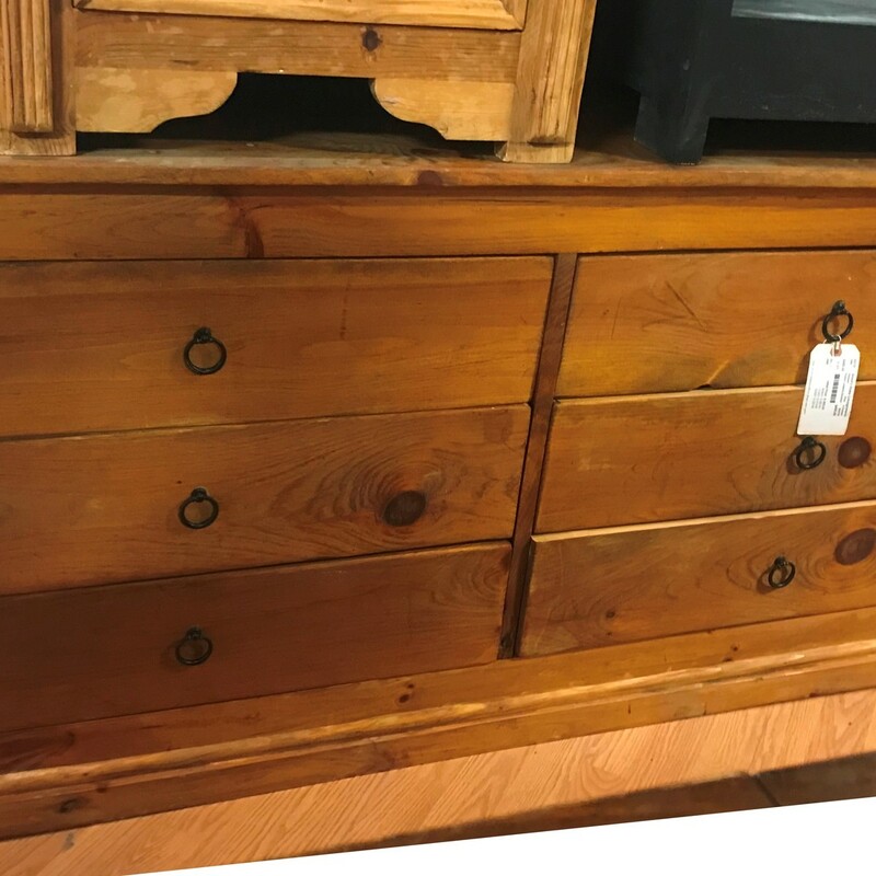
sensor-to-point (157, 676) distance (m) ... 1.45
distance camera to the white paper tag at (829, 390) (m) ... 1.51
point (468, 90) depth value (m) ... 1.29
